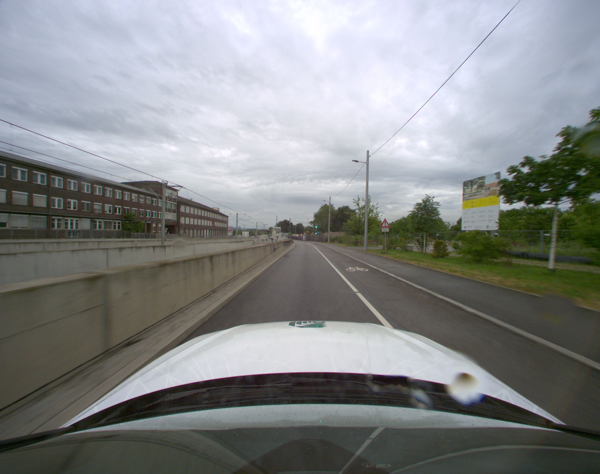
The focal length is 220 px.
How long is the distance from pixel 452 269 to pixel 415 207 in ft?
27.7

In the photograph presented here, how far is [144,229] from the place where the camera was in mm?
64091

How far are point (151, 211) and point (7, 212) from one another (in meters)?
33.0

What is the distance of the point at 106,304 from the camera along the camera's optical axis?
269 centimetres

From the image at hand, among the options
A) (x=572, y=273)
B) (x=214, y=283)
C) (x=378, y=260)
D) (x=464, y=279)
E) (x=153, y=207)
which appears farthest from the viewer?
(x=153, y=207)

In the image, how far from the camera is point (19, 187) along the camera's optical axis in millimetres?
35816

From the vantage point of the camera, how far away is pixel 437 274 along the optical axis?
28.3ft

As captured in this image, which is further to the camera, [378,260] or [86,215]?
[86,215]

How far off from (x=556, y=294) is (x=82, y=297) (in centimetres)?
917

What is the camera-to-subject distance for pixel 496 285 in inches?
263

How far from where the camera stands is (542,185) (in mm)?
9045

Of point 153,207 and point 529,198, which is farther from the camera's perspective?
point 153,207

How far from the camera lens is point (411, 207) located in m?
17.4

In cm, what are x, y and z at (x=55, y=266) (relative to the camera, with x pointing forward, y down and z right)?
(1048, 144, -1162)

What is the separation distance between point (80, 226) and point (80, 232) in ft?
4.31

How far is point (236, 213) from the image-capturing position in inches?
2167

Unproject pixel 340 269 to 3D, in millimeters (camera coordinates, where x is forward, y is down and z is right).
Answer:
(10652, 1561, 1722)

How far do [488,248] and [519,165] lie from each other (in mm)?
4566

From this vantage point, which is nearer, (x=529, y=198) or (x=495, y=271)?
(x=495, y=271)

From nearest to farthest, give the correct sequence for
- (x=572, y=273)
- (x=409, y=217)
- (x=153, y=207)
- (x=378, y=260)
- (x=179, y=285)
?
(x=179, y=285)
(x=572, y=273)
(x=378, y=260)
(x=409, y=217)
(x=153, y=207)

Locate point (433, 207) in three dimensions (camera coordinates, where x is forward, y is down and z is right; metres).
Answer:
(16.51, -2.00, 9.52)

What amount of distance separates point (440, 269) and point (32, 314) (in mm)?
11209

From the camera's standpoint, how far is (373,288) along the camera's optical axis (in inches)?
261
